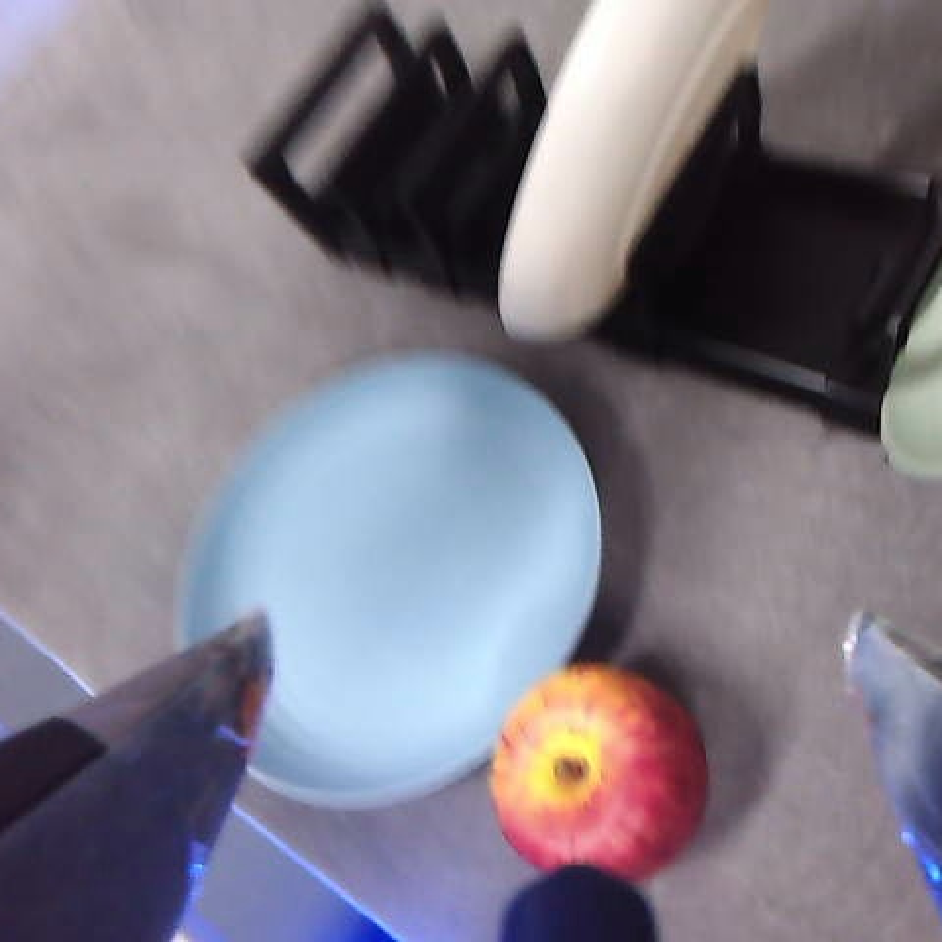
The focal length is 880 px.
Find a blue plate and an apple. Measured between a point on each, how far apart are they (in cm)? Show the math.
Blue plate: at (395, 570), depth ≈ 40.4 cm
Apple: at (599, 772), depth ≈ 29.1 cm
Difference in the image plane ≈ 10.4 cm
Depth difference = 40.4 - 29.1 = 11.3 cm
Straight-line distance = √(difference in the image plane² + depth difference²) = √(10.4² + 11.3²) = 15.4 cm
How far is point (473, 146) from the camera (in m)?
0.419
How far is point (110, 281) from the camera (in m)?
0.557
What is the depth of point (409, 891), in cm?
34.9
